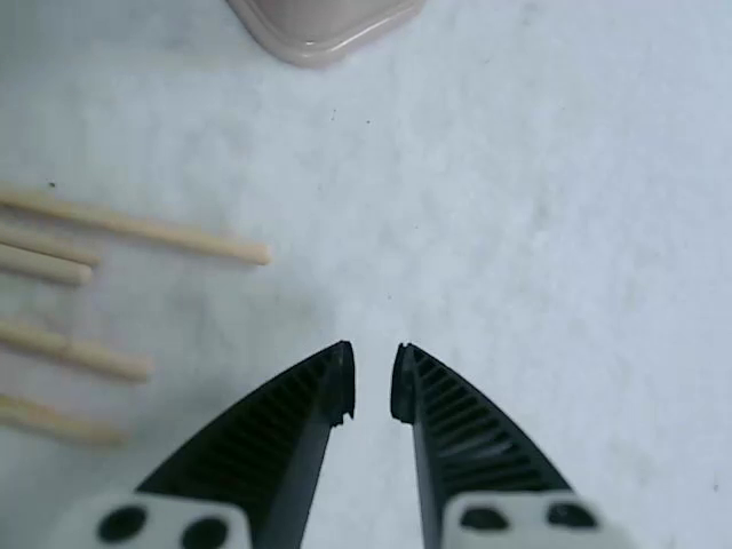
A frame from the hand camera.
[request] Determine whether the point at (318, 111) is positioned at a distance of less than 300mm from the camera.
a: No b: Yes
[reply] b
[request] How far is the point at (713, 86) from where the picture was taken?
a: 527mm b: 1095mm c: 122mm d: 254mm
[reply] d
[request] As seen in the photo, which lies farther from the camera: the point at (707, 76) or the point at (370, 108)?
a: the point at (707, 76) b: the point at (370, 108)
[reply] a
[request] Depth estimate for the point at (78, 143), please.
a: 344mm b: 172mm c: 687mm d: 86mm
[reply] b
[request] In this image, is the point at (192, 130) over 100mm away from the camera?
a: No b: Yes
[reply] b
